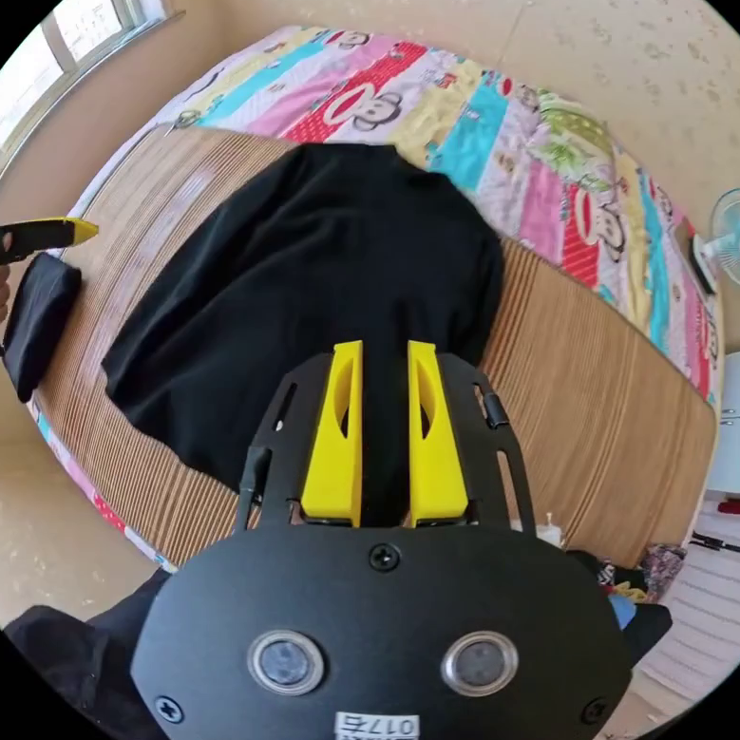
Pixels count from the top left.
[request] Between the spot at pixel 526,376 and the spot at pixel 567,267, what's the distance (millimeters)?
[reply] 317mm
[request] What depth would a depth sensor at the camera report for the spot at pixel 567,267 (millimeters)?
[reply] 515mm
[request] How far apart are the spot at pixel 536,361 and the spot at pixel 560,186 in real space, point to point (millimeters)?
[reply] 585mm
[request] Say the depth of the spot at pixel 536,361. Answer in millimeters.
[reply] 482mm
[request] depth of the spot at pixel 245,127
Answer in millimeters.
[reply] 520mm
